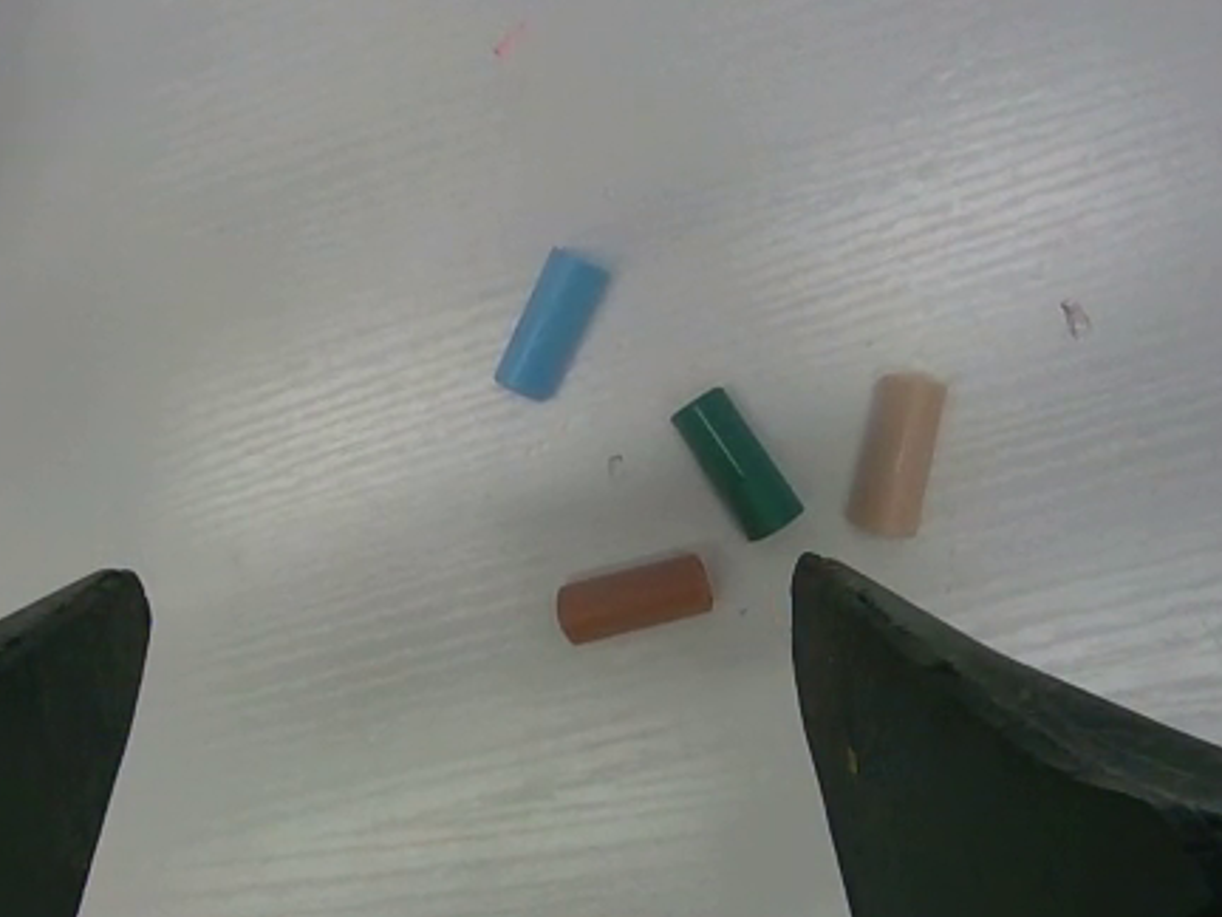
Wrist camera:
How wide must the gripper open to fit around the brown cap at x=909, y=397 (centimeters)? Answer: about 1.3 centimeters
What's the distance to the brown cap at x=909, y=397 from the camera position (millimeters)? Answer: about 211 millimeters
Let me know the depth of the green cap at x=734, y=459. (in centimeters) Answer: about 21.8 centimeters
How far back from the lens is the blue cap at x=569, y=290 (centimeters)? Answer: about 22.6 centimeters
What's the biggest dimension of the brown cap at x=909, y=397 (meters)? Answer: about 0.031 meters
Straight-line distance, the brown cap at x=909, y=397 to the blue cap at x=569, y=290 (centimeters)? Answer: about 6.9 centimeters
